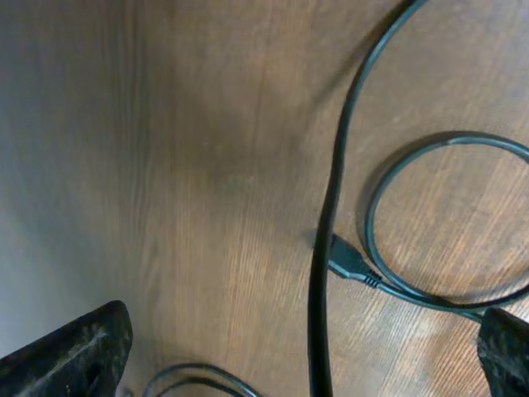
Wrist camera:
Q: does the gripper need to shift left to line up with the small plug at (348, 265)
Answer yes or no.
A: No.
Q: Tell me how much farther the gripper must advance to line up with the small plug at (348, 265).
A: 13.2 cm.
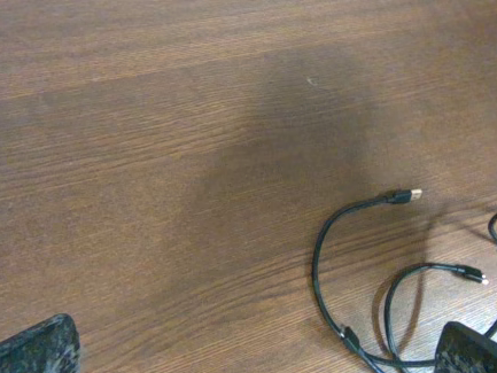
Q: does the gripper need to shift left to line up with the small plug at (466, 271)
Answer yes or no.
A: No.
Q: Tell me how much farther the gripper must advance to line up with the small plug at (466, 271).
A: 25.5 cm.
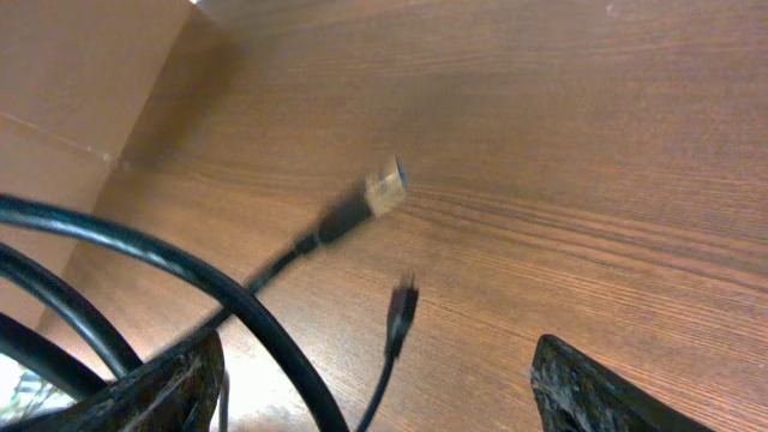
Q: does the gripper need to shift left to line up with the small plug at (403, 301)
Answer yes or no.
A: No.
Q: Tell me how much farther the gripper must advance to line up with the small plug at (403, 301).
A: 21.7 cm.
